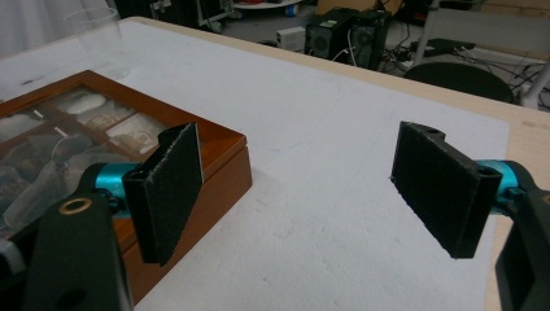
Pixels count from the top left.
A straight line from the surface at 437,268 to the surface at 81,58 would be 0.640 metres long.
For the surface at 81,58 versus the cup near 97,35, the deeper object is the surface at 81,58.
Out of the surface at 437,268 and the surface at 210,26, the one further from the camera is the surface at 210,26.
From the lens, the surface at 509,42 is about 1.392 metres away.
The vector from the cup near 97,35 to the surface at 235,242 has a length of 0.372 metres.
Of the surface at 330,134 and the surface at 235,242, nearest the camera position is the surface at 235,242.
The scene depth at the surface at 445,287 is 0.204 metres.
